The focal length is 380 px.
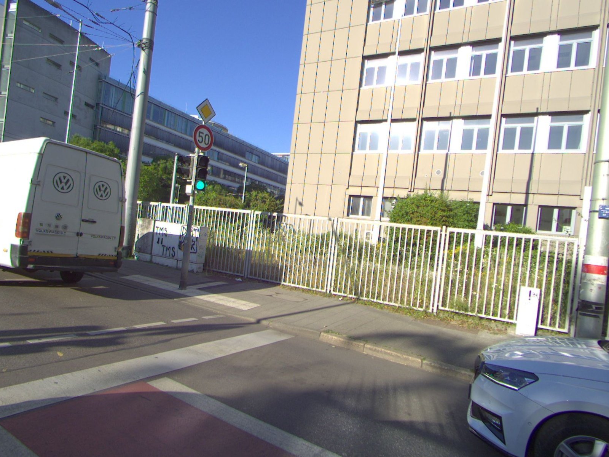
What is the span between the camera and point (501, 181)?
2342 cm

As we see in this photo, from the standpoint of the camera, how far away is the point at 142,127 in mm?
12678

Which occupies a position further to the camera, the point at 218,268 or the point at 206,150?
the point at 218,268

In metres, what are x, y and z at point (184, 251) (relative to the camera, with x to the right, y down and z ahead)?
(-3.72, 0.70, 11.43)

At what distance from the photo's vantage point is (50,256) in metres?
5.96

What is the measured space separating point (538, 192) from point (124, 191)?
2295 cm

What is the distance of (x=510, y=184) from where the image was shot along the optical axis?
23161 mm

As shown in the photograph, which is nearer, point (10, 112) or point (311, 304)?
point (311, 304)

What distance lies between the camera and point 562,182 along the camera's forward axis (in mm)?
22051

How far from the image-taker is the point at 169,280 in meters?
9.55

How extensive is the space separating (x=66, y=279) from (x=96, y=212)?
8.40 ft

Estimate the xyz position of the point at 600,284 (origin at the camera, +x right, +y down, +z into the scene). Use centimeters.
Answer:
(503, 91, 656)

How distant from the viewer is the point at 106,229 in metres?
6.85

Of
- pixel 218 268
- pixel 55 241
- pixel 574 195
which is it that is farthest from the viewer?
pixel 574 195

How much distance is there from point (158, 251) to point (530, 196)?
21127 mm

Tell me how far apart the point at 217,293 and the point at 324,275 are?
2.87 meters

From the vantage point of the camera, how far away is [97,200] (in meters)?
6.70

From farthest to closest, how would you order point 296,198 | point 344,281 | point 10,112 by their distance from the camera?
point 10,112 → point 296,198 → point 344,281

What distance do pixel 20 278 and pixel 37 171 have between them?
9.57 feet

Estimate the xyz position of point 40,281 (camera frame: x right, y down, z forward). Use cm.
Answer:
(-538, 104, 743)

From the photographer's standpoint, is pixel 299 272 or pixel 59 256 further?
pixel 299 272

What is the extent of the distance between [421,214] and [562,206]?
14.2 meters

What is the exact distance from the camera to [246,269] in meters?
11.0
